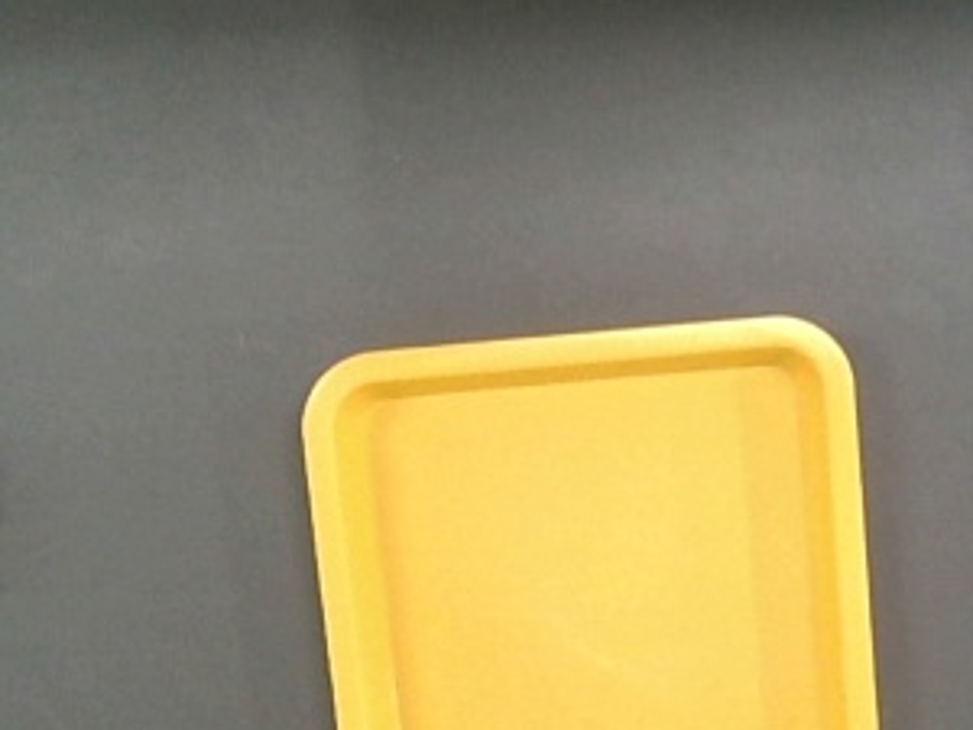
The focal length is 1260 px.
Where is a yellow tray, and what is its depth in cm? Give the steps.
Pixel: (591, 540)
Edges: (334, 689), (867, 638)
Size in the image = √((867 − 334)² + (689 − 638)²) = 535 px
True size ≈ 26.5 cm
Depth = focal length × true size / size in the image = 1260 × 26.5 / 535 = 62.4 cm
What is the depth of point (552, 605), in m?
0.643
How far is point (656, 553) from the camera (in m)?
0.641
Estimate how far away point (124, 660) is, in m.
0.645
